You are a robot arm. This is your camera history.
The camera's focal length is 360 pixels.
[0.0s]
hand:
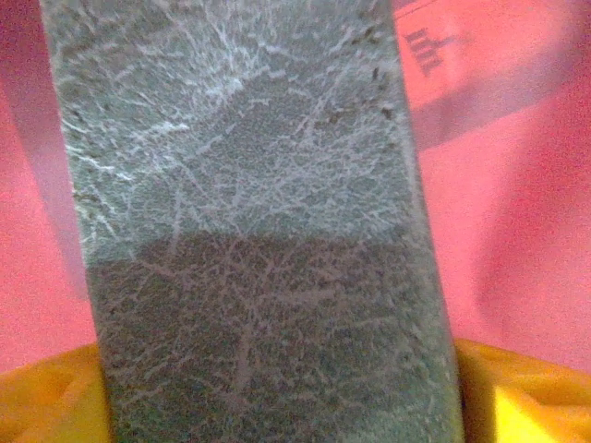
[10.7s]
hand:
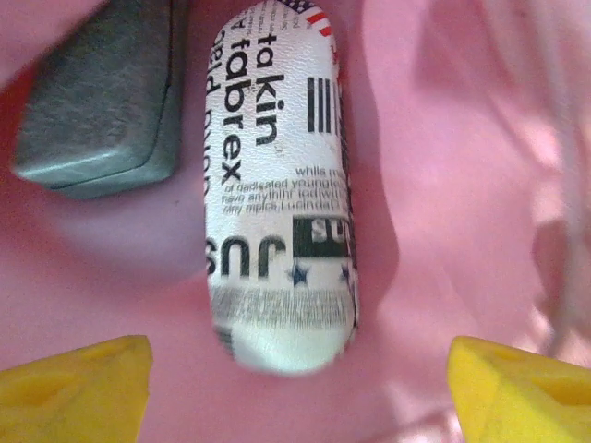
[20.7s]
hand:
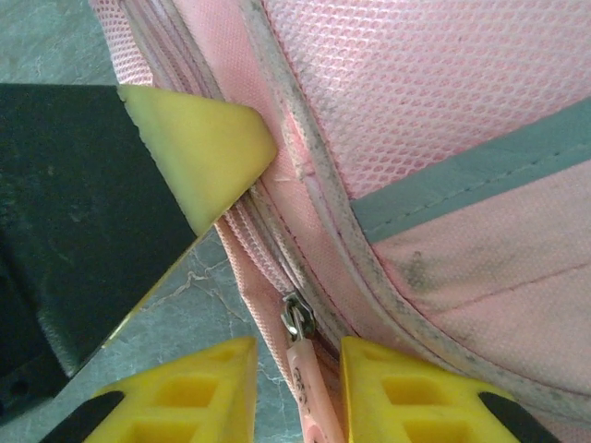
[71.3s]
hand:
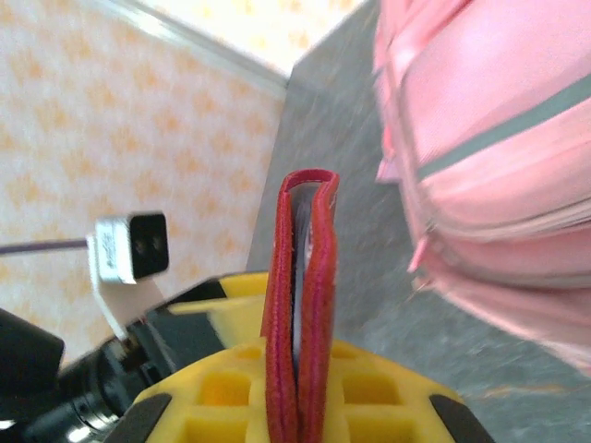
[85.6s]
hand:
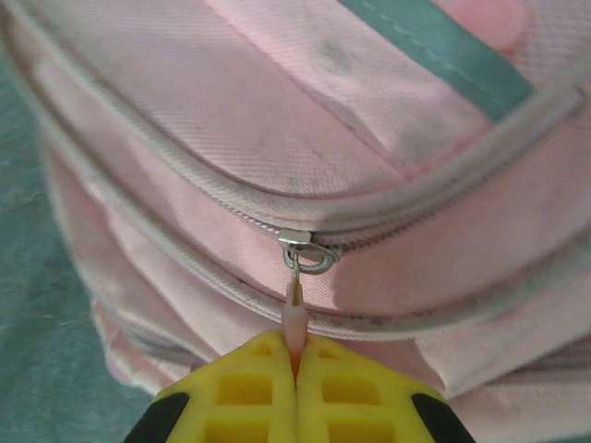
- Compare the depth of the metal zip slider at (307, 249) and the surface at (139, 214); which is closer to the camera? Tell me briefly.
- The metal zip slider at (307, 249), I think.
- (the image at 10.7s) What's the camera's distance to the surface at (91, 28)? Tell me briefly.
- 6.8in or so.
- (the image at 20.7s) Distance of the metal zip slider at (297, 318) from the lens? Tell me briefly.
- 4.3in.
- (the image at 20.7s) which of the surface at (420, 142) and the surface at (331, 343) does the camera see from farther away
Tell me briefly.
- It's the surface at (331, 343).
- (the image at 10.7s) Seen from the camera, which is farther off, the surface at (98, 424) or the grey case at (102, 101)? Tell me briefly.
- I think the grey case at (102, 101).
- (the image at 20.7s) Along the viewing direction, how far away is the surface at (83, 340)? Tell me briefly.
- 2.6in, roughly.
